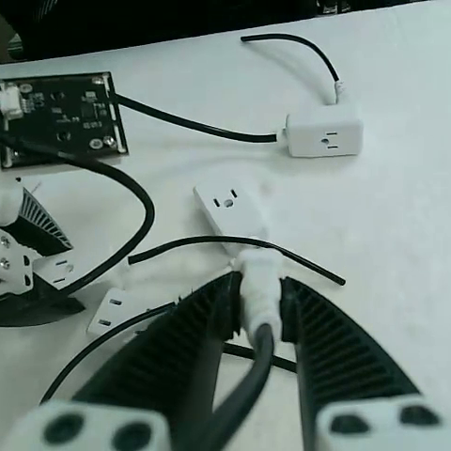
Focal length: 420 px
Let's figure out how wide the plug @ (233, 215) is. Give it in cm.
2.9 cm

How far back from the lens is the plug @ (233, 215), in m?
0.251 m

